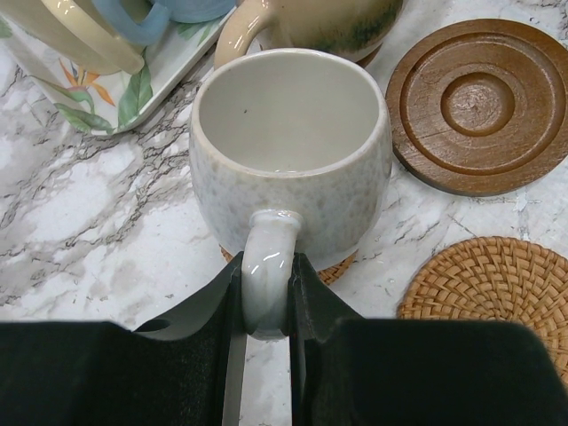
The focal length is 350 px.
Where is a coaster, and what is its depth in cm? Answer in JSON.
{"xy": [476, 95], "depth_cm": 21.0}
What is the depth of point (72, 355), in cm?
3.2
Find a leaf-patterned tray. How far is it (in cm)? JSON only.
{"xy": [99, 104], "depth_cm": 27.7}
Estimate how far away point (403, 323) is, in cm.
3.4
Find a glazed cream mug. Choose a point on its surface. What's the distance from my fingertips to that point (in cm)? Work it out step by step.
Where the fingertips would meet: pixel (270, 261), depth ≈ 14.9 cm
Glazed cream mug: pixel (290, 141), depth ≈ 18.9 cm
Ahead = object depth - fingertip depth = 18.9 - 14.9 = 4.0 cm
Right of the fingertips ≈ 0.9 cm
Down from the fingertips ≈ -6.0 cm
Straight-line distance = sqrt(ahead^2 + right^2 + down^2) = sqrt(4.0^2 + 0.9^2 + (-6.0)^2) = 7.3 cm
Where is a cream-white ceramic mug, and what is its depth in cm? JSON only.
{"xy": [69, 26], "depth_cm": 19.8}
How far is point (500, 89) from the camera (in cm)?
20.7
